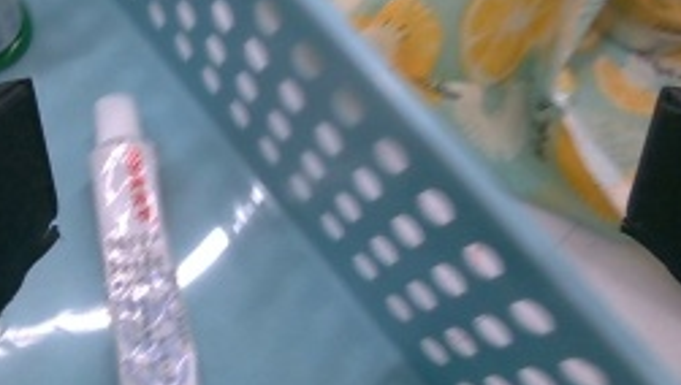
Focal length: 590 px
### how far away is the blue basket at <432, 239> from the camera in this shot
Reply in plain English.
Measured from the camera, the blue basket at <432, 239> is 0.139 m away.

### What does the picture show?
A white tube with red lettering lies on a shiny blue surface beside a blue plastic wall full of oval holes, with a fruit-patterned material behind it.

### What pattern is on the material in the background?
Orange or yellow fruit slices

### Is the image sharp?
No, it's blurry

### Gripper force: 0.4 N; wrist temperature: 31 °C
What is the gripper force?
0.4 N

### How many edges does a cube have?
12

